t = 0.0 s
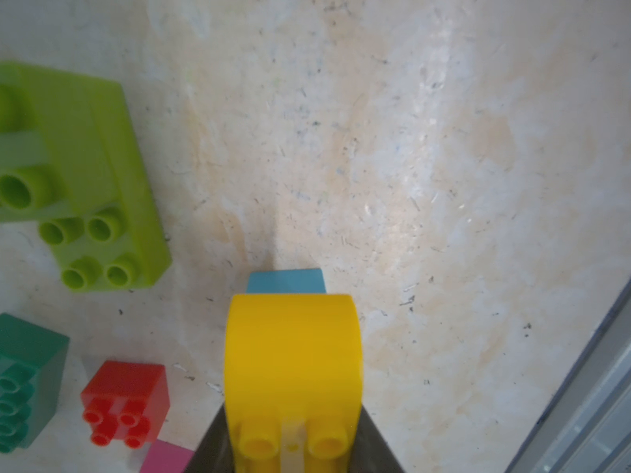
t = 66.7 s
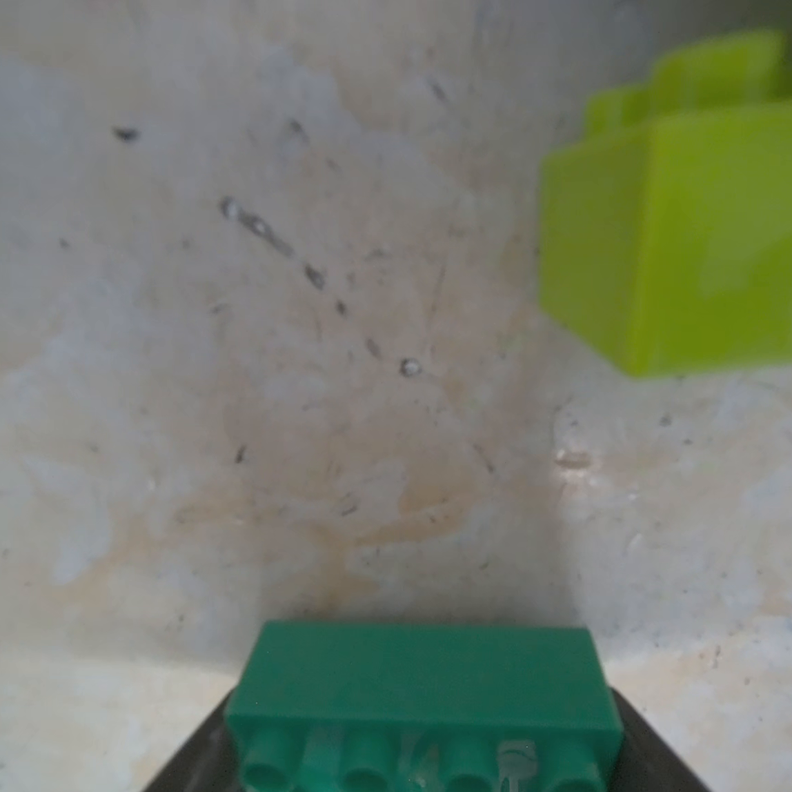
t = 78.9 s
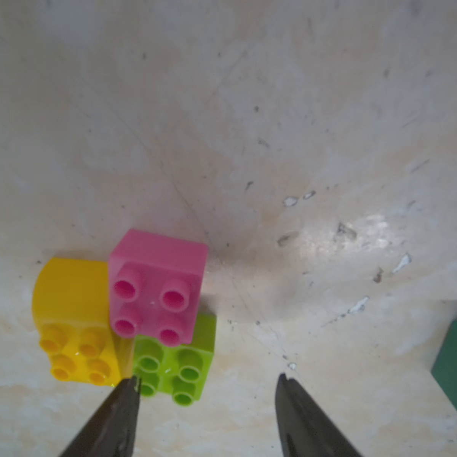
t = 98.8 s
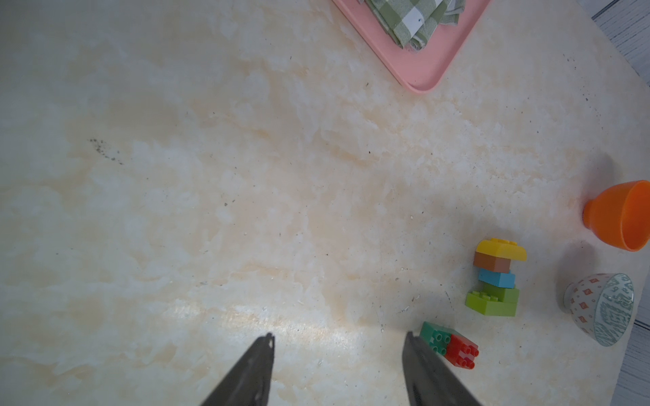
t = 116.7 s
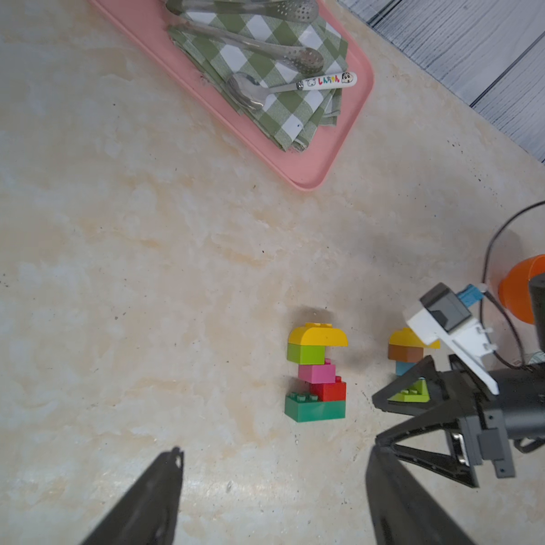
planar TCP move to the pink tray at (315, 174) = 61 mm right, 35 mm up
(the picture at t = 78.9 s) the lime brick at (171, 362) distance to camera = 101 mm
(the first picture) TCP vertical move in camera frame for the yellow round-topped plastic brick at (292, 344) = up
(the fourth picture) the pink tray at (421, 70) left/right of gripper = right
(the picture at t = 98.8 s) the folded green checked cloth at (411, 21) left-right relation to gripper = right
